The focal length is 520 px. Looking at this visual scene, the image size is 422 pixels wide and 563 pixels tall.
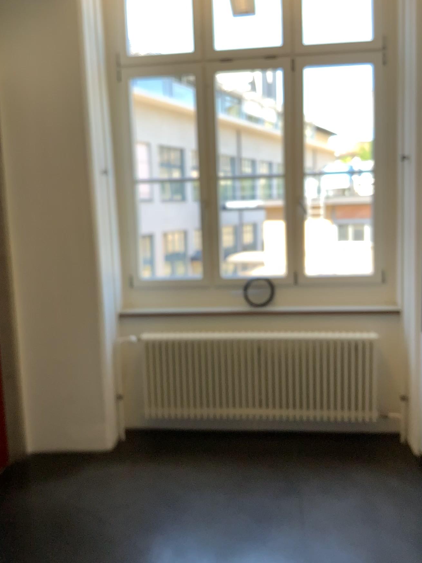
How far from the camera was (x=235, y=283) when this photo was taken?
390 cm

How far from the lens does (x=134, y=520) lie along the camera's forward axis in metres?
2.76

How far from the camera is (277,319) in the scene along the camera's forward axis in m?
3.73

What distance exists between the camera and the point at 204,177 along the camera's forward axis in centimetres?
378

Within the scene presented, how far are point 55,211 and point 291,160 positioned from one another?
65.1 inches

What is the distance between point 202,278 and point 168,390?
33.0 inches

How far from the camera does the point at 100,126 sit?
12.0 ft

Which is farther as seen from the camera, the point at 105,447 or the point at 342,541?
the point at 105,447

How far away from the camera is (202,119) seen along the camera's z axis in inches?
146

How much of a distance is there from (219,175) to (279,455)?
196 cm

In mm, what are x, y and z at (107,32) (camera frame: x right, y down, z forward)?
(-738, -1783, 3714)

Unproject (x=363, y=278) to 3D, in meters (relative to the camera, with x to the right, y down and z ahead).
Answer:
(1.11, -0.02, 3.80)

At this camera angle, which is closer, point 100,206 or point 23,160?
point 23,160

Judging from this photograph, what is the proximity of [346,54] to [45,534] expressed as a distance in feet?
11.3

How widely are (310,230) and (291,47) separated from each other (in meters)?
1.28

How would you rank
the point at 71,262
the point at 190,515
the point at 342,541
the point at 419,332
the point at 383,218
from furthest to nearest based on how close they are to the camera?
the point at 383,218, the point at 71,262, the point at 419,332, the point at 190,515, the point at 342,541

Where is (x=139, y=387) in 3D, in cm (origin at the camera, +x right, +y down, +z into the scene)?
(-51, 75, 375)

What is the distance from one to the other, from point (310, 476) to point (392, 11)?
304 centimetres

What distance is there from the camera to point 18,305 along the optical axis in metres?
3.43

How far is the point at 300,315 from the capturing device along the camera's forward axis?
3.71 metres

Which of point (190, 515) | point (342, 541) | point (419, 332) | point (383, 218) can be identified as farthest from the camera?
point (383, 218)

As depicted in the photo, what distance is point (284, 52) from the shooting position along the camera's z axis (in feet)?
11.8

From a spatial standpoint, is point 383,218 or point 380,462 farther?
point 383,218
